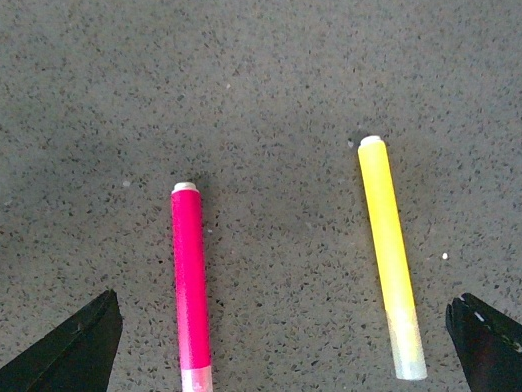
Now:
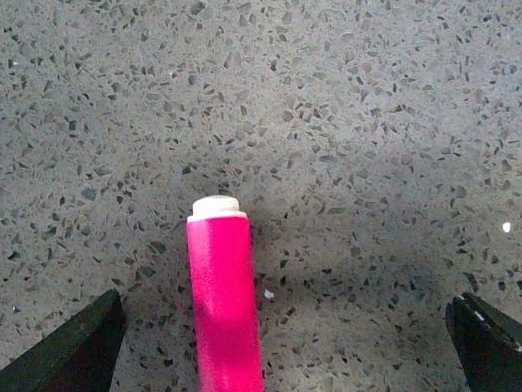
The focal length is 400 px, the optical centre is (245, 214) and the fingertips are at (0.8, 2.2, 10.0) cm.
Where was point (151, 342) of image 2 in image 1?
[153, 252]
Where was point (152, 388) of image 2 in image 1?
[152, 273]
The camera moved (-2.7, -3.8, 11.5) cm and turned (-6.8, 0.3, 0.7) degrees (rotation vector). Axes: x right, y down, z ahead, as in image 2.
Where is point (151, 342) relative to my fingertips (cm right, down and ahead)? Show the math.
Same point in image 1: (153, 252)
Lens distortion: small
Without the rotation = (153, 252) rotated by (6.8, -0.3, -0.7) degrees = (151, 206)
Shift in y = 206 - 342 = -136 px
Pixels from centre = 206 - 214 = -8 px
Depth = (focal length × move down - pixels from centre × move ahead) / shift = (400 × (-3.8) - (-8) × 11.5) / (-136) = (-1520 - (-92)) / (-136) = -1428 / (-136) = 10.5 cm
Right of the camera = (x - centre x) × depth / focal length = (151 - 245) × 10.5 / 400 = -2.5 cm
Down from the camera = (y - centre y) × depth / focal length = (342 - 214) × 10.5 / 400 = 3.4 cm
Offset = (right, down, depth) - fingertips = (-2.5, 3.4, 10.5) - (0.8, 2.2, 10.0) = (-3.3, 1.2, 0.5) cm
Between the fingers? maybe
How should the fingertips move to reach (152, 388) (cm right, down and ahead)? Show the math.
Same point in image 1: (152, 273)
Lens distortion: small
Without the rotation = (152, 273) rotated by (6.8, -0.3, -0.7) degrees = (151, 226)
Shift in y = 226 - 388 = -162 px
Pixels from centre = 226 - 214 = 12 px
Depth = (focal length × move down - pixels from centre × move ahead) / shift = (400 × (-3.8) - 12 × 11.5) / (-162) = (-1520 - 138) / (-162) = -1658 / (-162) = 10.2 cm
Right of the camera = (x - centre x) × depth / focal length = (152 - 245) × 10.2 / 400 = -2.4 cm
Down from the camera = (y - centre y) × depth / focal length = (388 - 214) × 10.2 / 400 = 4.4 cm
Offset = (right, down, depth) - fingertips = (-2.4, 4.4, 10.2) - (0.8, 2.2, 10.0) = (-3.2, 2.2, 0.2) cm
Between the fingers? no
